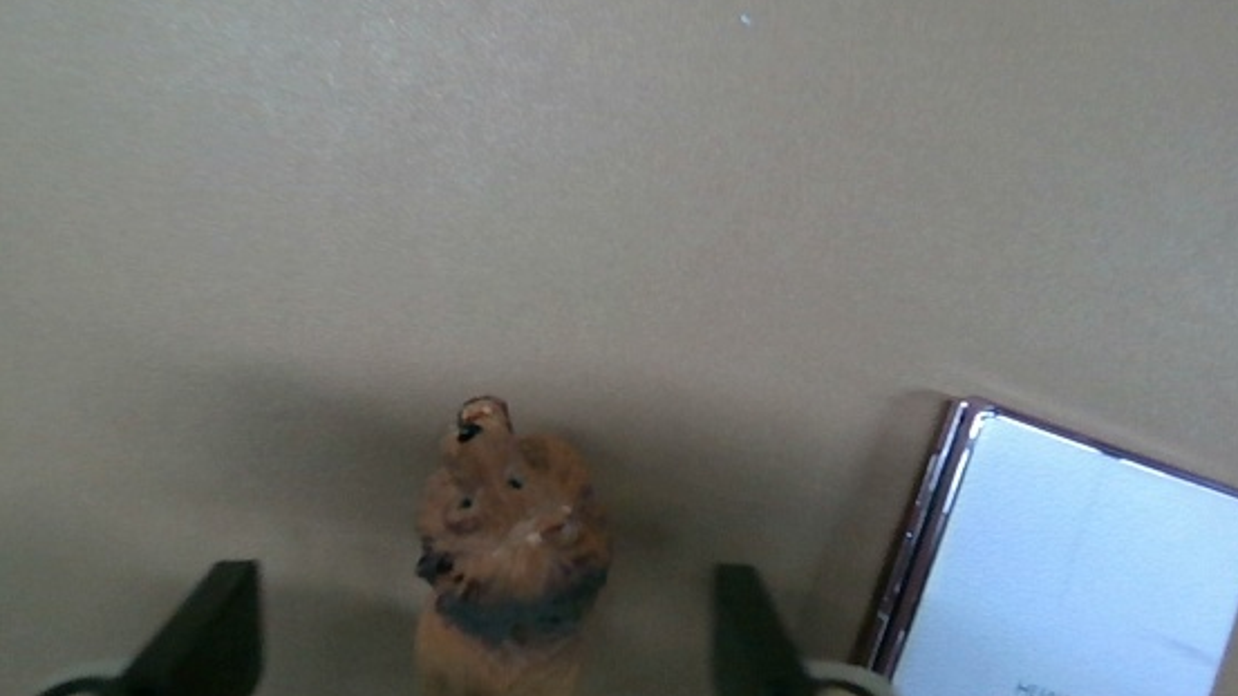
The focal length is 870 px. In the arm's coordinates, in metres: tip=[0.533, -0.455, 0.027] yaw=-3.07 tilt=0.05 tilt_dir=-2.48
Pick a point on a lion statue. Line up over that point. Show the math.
Lion statue: pixel (502, 578)
Where the gripper would land: (487, 592)
Offset right in the picture ≈ 0.003 m
Offset up in the picture ≈ 0.012 m
Picture right, in the arm's axes = (cos(yaw), sin(yaw)) = (cos(-3.07), sin(-3.07)) = (-0.997, -0.072)
Picture up, in the arm's axes = (-sin(yaw), cos(yaw)) = (0.072, -0.997)
Move = offset right × picture right + offset up × picture up = 0.003 × (-0.997, -0.072) + 0.012 × (0.072, -0.997) = (-0.002, -0.012) m
Goal = tip + move = (0.533, -0.455) + (-0.002, -0.012) = (0.531, -0.467) m
Length of the move = √((-0.002)² + (-0.012)²) = 0.012 m
Lined up before moving (within 0.02 m)? 0.012 < 0.02, so yes
